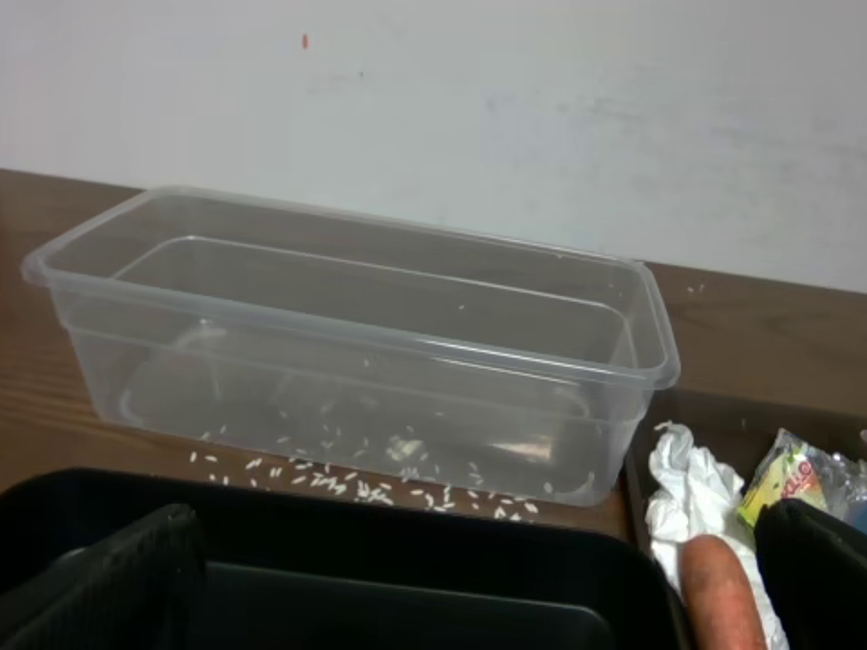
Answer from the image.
Q1. Which direction and how far sideways to align the fingertips with the black tray at (336, 575)?
A1. 6.5 centimetres to the left.

Q2. Which direction and how far sideways to align the fingertips with the carrot at (714, 580)?
A2. 10.2 centimetres to the right.

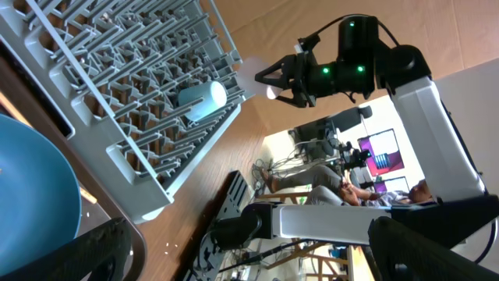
Q3. Which direction and how far sideways to align the fingertips with the blue plate at (40, 199)?
A3. 24.3 centimetres to the left.

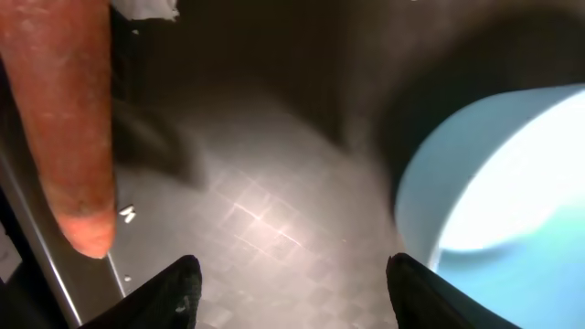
Q4. Which direction and how far sideways to align the fingertips with the light-blue cup at (490, 210)?
A4. 10.5 centimetres to the right.

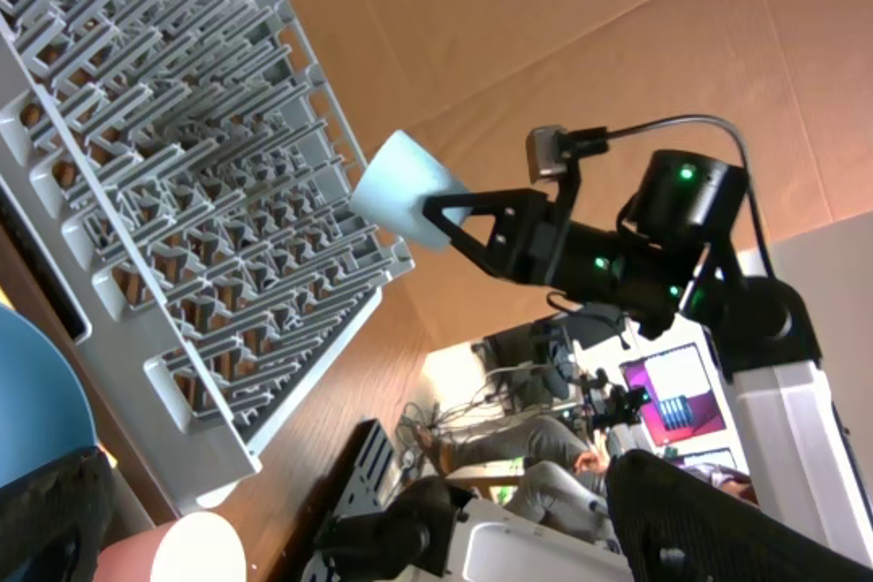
Q5. Which direction and how far sideways to align the fingertips with the blue plate at (25, 422)?
A5. 21.4 centimetres to the left.

